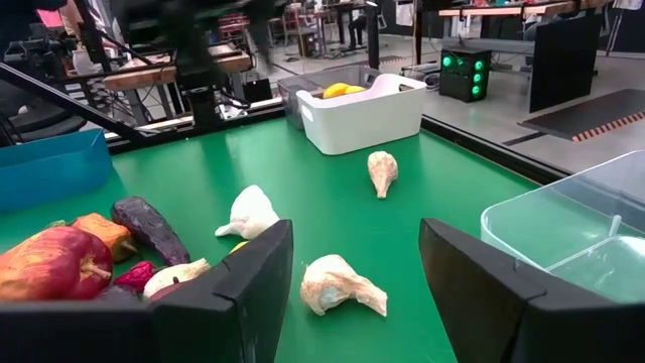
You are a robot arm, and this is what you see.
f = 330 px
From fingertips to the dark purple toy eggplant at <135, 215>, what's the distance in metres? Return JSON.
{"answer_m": 0.326}
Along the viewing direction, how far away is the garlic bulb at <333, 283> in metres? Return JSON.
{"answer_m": 0.249}
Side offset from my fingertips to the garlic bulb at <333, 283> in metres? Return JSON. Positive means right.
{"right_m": -0.002}
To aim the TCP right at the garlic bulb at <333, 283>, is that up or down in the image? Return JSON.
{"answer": "down"}
